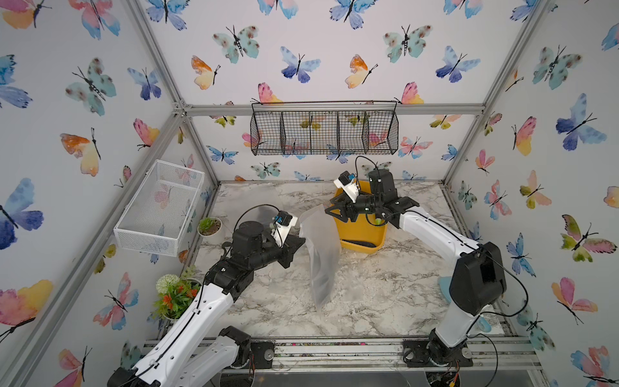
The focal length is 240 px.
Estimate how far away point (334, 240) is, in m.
0.90
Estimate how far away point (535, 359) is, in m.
0.75
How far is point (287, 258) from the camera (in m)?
0.63
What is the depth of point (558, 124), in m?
0.68
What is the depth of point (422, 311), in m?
0.84
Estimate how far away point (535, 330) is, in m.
0.76
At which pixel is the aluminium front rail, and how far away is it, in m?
(377, 355), 0.764 m
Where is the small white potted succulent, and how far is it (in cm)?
(208, 228), 94.7 cm
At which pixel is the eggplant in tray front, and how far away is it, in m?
(365, 244), 0.961 m
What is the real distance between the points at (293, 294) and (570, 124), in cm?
96.2
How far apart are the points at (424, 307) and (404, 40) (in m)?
0.90
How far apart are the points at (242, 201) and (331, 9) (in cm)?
83.4
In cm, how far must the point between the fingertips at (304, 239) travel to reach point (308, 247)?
2.8
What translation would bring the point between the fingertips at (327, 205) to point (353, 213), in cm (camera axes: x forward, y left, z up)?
-7.4, -7.5, -2.2
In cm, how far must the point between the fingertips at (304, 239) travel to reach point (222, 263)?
25.4
